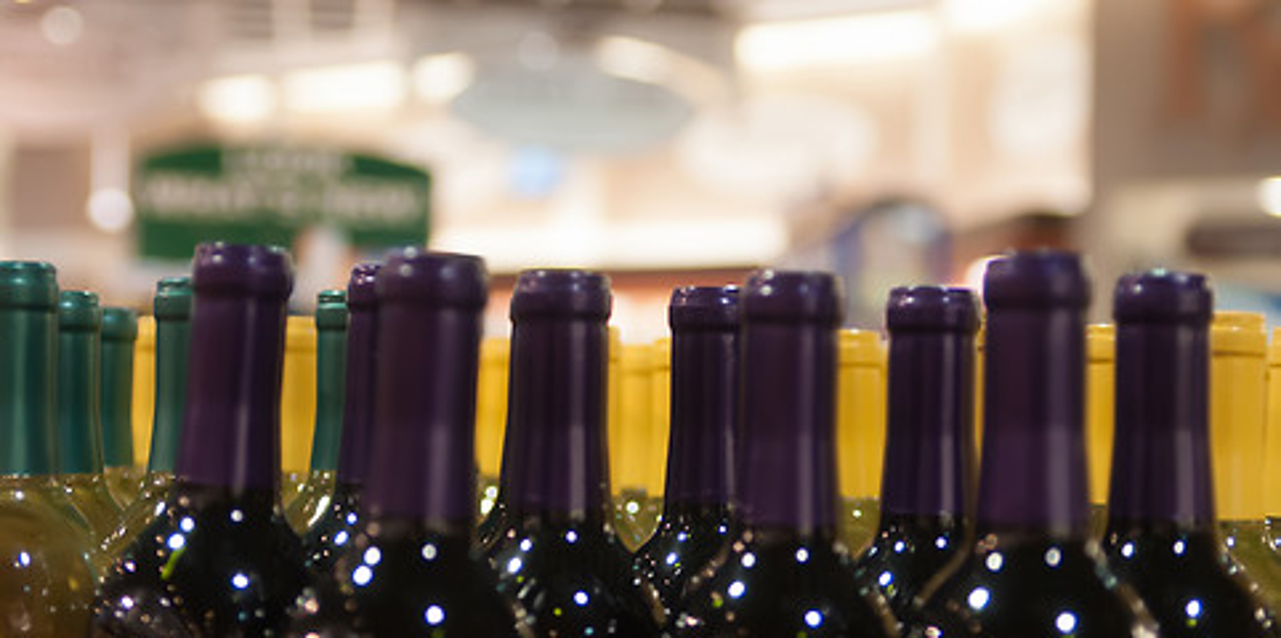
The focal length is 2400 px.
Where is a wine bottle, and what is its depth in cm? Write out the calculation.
Pixel: (926, 442)
Endpoints: (904, 620), (942, 288)
Span in the image = √((942 - 904)² + (620 - 288)²) = 334 px
Physical span ≈ 11.4 cm
Distance from the camera = focal length × physical span / span in the image = 2400 × 11.4 / 334 = 81.9 cm
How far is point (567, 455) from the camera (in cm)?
77.1
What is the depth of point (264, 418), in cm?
78.5
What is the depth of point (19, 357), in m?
0.84
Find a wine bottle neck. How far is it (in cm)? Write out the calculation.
Pixel: (1035, 424)
Endpoints: (1032, 532), (1035, 309)
Span in the image = √((1035 - 1032)² + (532 - 309)²) = 223 px
Physical span ≈ 6.7 cm
Distance from the camera = focal length × physical span / span in the image = 2400 × 6.7 / 223 = 72.1 cm
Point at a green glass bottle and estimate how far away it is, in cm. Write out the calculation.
Pixel: (163, 410)
Endpoints: (118, 554), (184, 277)
Span in the image = √((184 - 118)² + (554 - 277)²) = 285 px
Physical span ≈ 10.3 cm
Distance from the camera = focal length × physical span / span in the image = 2400 × 10.3 / 285 = 86.7 cm
